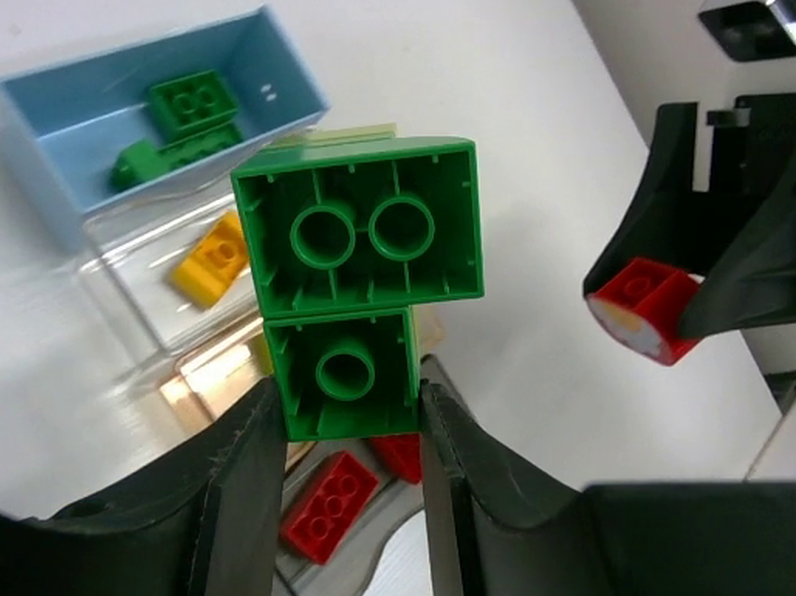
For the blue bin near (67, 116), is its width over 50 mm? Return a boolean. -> true
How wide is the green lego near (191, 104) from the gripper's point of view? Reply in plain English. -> I'd put it at 37 mm.
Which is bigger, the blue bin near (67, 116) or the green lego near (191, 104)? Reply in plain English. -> In real life, the blue bin.
